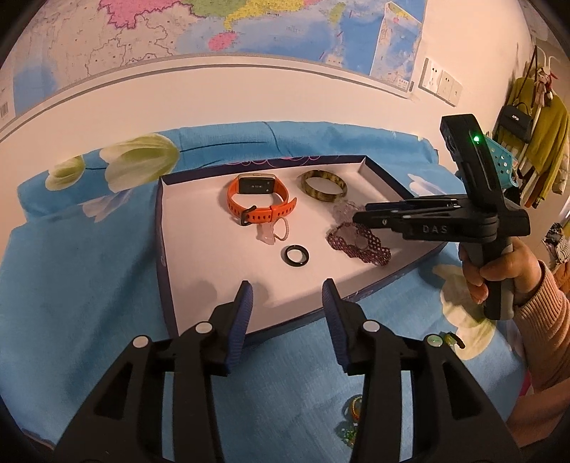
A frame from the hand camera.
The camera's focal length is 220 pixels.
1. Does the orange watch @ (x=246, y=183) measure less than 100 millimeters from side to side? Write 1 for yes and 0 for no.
1
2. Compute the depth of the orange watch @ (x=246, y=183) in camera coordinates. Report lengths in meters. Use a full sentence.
Relative to the camera, the orange watch @ (x=246, y=183) sits at a depth of 0.239 meters.
